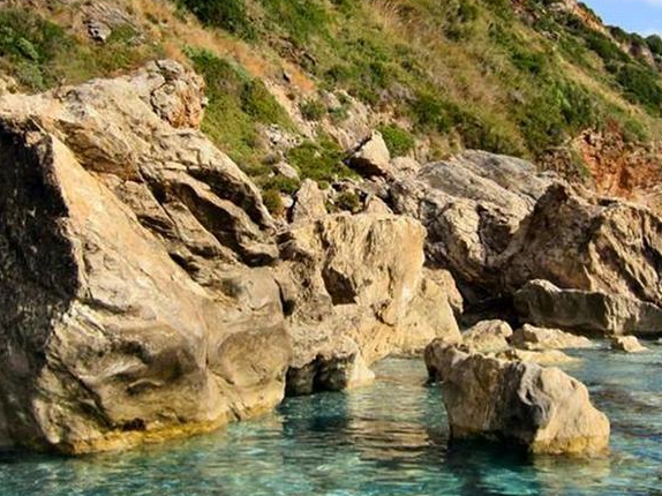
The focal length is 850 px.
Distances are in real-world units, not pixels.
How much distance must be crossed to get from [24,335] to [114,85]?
10.6 m

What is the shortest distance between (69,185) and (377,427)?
20.1 ft

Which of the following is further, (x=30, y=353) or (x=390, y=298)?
(x=390, y=298)

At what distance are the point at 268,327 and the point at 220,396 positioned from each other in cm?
178

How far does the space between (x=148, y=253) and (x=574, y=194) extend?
1944 centimetres

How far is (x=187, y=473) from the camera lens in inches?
436

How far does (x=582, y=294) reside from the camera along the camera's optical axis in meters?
25.6

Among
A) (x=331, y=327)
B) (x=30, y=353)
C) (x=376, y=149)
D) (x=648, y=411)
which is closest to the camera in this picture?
(x=30, y=353)

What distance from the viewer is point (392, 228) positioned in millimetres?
22222

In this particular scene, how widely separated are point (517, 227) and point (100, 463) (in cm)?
2226

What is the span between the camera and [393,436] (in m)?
13.3

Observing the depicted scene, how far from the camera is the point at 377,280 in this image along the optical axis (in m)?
21.6

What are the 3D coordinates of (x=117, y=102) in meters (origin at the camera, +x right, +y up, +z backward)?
(-4.01, 2.74, -16.01)

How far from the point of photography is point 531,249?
28277 mm

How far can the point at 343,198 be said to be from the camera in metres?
34.6

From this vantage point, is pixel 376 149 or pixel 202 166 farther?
pixel 376 149

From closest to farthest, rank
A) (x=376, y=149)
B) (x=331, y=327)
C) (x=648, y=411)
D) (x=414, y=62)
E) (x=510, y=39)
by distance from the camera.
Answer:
1. (x=648, y=411)
2. (x=331, y=327)
3. (x=376, y=149)
4. (x=414, y=62)
5. (x=510, y=39)

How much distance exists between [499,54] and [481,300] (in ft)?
128

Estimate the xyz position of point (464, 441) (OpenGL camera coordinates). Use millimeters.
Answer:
(2004, -2896, -12799)

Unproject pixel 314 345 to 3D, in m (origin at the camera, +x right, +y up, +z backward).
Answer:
(-0.33, -1.97, -17.35)

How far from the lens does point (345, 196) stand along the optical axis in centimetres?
3483

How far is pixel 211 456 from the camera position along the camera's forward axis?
11.9m
